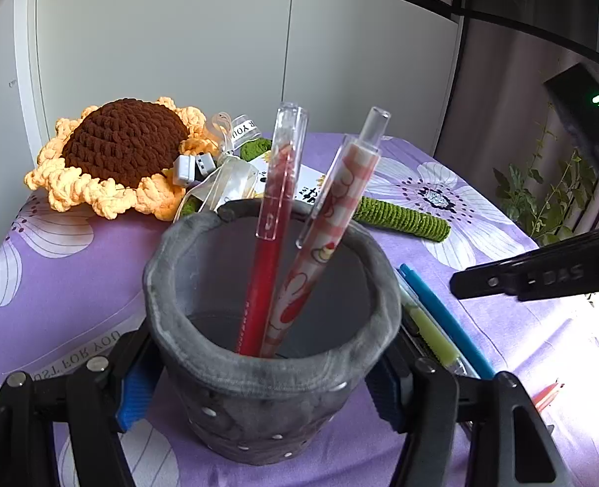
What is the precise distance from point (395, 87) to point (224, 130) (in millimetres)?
605

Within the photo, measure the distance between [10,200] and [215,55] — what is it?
535 millimetres

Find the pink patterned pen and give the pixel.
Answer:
(320, 249)

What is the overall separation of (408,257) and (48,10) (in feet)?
2.292

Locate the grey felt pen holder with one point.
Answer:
[271,378]

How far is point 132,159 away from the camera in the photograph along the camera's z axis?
0.216 meters

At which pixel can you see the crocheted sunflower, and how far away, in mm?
(120, 151), 210 mm

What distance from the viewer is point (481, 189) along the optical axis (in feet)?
2.590

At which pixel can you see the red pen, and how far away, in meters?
(276, 235), 0.094 meters

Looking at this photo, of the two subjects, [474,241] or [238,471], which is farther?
[474,241]

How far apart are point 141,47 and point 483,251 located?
62.8 cm

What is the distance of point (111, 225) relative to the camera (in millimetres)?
226

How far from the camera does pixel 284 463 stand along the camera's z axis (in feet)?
0.378

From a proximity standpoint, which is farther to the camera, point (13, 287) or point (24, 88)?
point (24, 88)

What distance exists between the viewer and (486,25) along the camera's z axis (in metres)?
0.591

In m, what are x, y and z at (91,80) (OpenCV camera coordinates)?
(-0.390, -0.310, 0.415)

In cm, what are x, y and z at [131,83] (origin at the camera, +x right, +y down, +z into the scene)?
(-31.6, -30.8, 45.6)

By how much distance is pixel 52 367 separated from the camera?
4.69 inches

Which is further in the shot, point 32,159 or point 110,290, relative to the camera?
point 32,159

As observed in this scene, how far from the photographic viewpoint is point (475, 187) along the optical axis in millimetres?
810

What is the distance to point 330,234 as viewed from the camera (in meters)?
0.084
